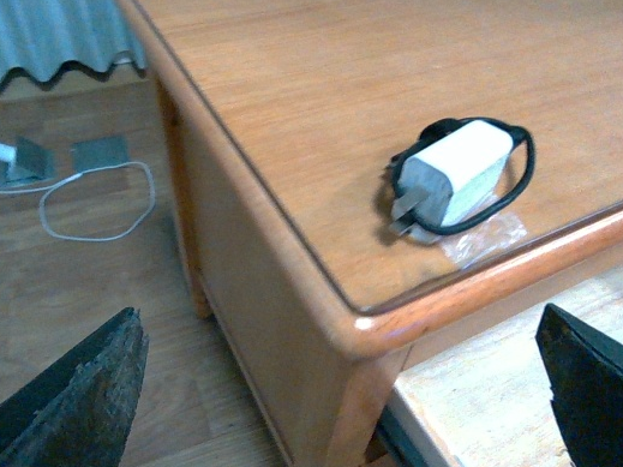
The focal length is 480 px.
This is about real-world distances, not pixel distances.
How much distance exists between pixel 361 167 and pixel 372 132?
0.038 m

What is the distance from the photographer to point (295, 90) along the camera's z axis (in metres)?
0.321

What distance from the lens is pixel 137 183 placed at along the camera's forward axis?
3.591 feet

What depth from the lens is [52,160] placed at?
113.6cm

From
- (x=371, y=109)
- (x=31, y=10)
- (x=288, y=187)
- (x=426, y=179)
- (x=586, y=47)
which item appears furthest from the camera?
(x=31, y=10)

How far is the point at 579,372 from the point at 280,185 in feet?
0.577

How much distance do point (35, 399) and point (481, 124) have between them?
212mm

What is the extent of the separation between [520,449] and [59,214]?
3.161ft

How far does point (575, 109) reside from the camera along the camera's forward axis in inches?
12.61

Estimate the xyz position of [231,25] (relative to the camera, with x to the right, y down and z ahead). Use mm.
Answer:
(-67, -174, 396)

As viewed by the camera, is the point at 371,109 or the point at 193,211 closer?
the point at 371,109

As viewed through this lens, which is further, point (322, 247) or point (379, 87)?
point (379, 87)

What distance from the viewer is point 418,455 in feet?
1.006

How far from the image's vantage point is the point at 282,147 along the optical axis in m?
0.270

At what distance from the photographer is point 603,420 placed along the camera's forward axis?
0.275 feet

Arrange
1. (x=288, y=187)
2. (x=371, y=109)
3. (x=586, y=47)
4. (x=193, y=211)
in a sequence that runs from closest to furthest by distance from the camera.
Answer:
(x=288, y=187) < (x=371, y=109) < (x=586, y=47) < (x=193, y=211)

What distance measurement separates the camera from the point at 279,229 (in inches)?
8.99

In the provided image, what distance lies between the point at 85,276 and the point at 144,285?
4.55 inches

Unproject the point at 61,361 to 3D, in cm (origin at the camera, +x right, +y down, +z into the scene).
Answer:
(-4.2, 2.1, 7.8)

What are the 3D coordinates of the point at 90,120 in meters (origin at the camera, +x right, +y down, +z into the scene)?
(-0.602, -0.308, 1.273)

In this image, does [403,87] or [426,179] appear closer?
[426,179]

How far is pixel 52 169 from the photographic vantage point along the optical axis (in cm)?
110.8

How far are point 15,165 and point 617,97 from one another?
1161mm
